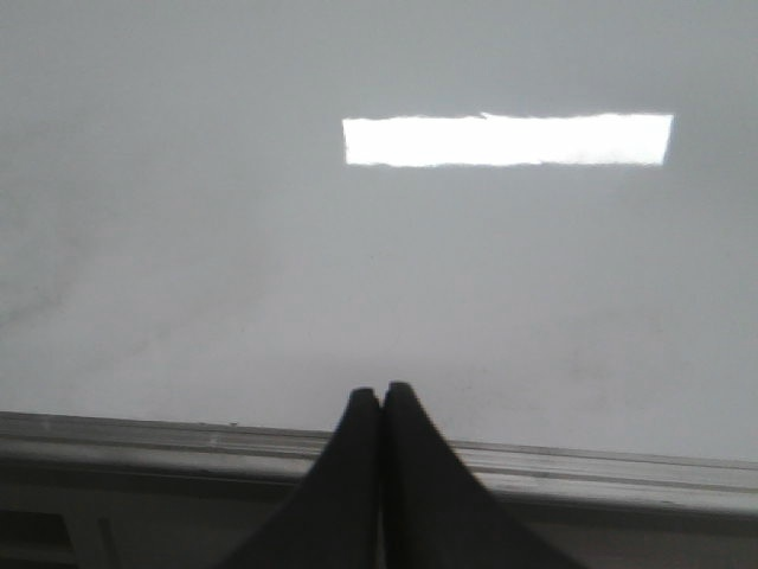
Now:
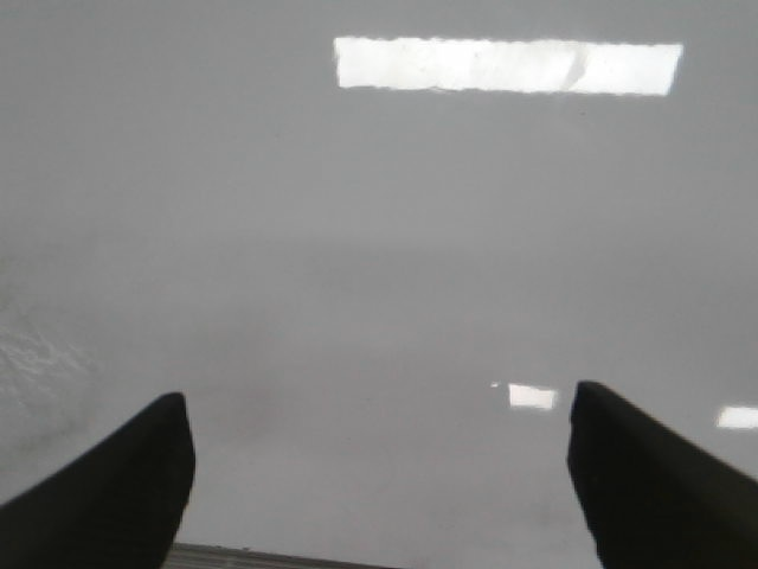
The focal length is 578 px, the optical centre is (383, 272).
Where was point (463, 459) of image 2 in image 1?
[480, 313]
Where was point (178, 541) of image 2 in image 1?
[155, 420]
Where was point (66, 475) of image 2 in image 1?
on the gripper
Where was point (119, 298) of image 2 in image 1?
[107, 168]
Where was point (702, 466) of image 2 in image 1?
on the gripper
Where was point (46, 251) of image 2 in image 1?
[37, 127]
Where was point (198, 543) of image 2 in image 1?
[178, 421]
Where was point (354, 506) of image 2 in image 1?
[358, 371]
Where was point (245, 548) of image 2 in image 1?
[234, 423]
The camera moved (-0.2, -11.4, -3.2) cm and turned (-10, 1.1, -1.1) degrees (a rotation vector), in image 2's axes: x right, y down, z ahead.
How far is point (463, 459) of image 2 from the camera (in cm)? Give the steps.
Same point in image 1: (480, 313)
Lens distortion: small
Without the rotation = (480, 313) rotated by (10, -1.1, 1.1) degrees = (469, 214)
Disparity in y = 214 - 459 = -245 px
Pixels from centre = 214 - 272 = -58 px
Depth = (focal length * move down - pixels from centre * move ahead) / disparity = (578 * (-11.4) - (-58) * (-3.2)) / (-245) = (-6589.2 - 185.6) / (-245) = -6774.8 / (-245) = 27.7 cm
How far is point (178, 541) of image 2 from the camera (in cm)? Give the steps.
Same point in image 1: (155, 420)
Lens distortion: small
Without the rotation = (155, 420) rotated by (10, -1.1, 1.1) degrees = (147, 312)
Disparity in y = 312 - 541 = -229 px
Pixels from centre = 312 - 272 = 40 px
Depth = (focal length * move down - pixels from centre * move ahead) / disparity = (578 * (-11.4) - 40 * (-3.2)) / (-229) = (-6589.2 - (-128)) / (-229) = -6461.2 / (-229) = 28.2 cm
